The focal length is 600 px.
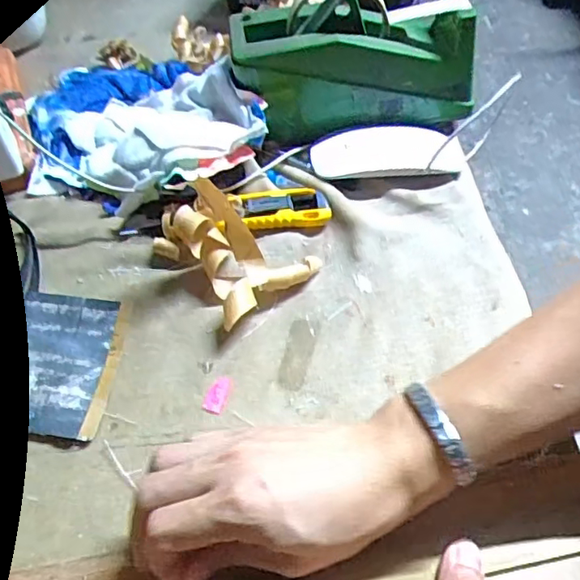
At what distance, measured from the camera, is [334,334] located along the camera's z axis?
1.343 feet

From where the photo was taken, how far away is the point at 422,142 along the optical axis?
519 millimetres

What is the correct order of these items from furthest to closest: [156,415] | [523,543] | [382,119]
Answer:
[382,119], [156,415], [523,543]

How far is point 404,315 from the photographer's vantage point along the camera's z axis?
41.7cm

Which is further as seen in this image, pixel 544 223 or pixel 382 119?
pixel 544 223

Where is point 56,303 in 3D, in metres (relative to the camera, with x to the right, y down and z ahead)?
(-0.167, 0.010, 0.426)

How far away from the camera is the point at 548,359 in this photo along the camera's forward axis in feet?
0.933

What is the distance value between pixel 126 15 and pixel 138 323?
48.6cm

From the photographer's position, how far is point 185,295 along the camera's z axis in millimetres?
432

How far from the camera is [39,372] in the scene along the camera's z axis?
0.399m

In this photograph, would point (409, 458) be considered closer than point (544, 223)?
Yes

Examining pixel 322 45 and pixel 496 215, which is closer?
pixel 322 45

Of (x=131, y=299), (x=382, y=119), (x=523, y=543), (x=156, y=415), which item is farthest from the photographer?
(x=382, y=119)

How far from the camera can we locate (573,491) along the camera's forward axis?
32.9 cm

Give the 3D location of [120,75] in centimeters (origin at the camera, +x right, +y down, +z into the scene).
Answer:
(-17.0, -21.5, 59.7)

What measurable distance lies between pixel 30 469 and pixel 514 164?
150.8 cm

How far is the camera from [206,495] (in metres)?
0.280

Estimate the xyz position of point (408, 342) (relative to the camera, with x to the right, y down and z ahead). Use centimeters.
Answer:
(8.0, 3.5, 40.3)

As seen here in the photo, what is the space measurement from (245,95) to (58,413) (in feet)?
0.918

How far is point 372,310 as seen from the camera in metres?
0.419

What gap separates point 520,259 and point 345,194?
43.30 inches

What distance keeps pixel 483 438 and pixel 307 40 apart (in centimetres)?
32.9

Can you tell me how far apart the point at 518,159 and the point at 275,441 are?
1518 millimetres
